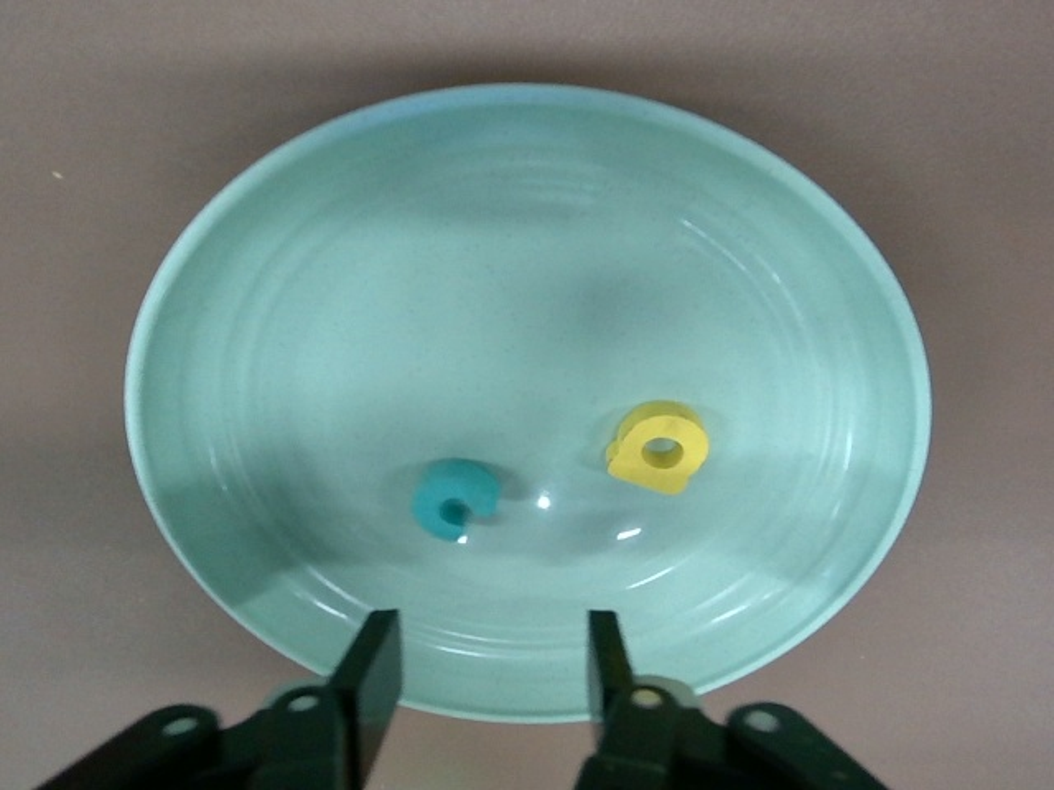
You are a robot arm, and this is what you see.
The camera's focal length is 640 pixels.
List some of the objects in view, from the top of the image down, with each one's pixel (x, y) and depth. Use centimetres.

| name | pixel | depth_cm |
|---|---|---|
| teal curved plastic piece | [392, 362] | 16.9 |
| teal curved plastic piece | [450, 492] | 18.5 |

